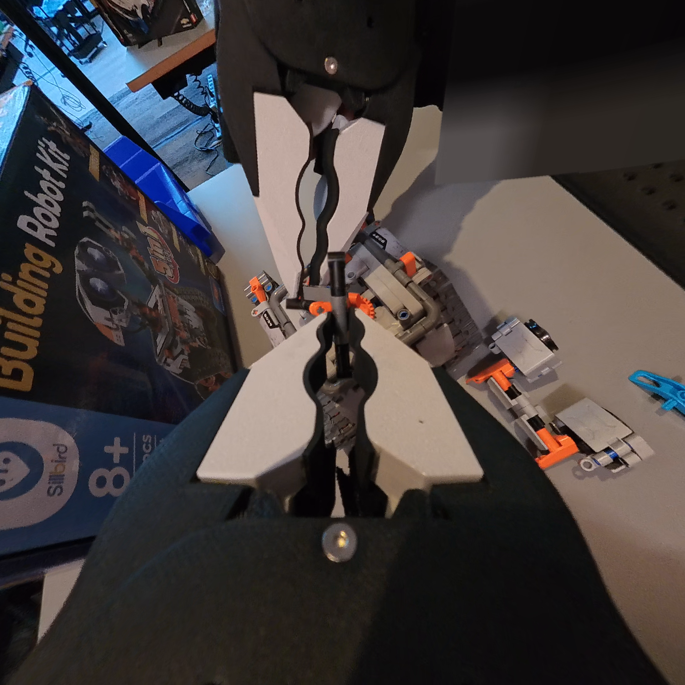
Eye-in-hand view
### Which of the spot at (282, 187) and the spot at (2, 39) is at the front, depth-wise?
The spot at (282, 187) is the nearer one.

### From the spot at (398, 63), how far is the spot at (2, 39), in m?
That's roughly 3.827 metres.

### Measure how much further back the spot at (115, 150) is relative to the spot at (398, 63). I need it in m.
Roughly 0.304 metres.

